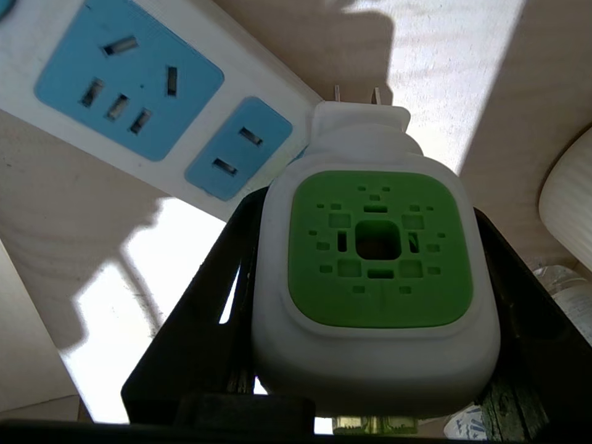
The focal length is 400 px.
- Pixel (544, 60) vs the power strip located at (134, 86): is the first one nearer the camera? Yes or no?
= no
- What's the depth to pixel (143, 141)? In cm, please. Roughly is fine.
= 13
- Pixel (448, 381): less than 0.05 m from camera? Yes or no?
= no
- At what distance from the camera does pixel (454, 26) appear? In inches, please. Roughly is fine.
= 6
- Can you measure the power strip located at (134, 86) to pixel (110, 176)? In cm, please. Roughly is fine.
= 5
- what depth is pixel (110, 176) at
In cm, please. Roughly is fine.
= 16
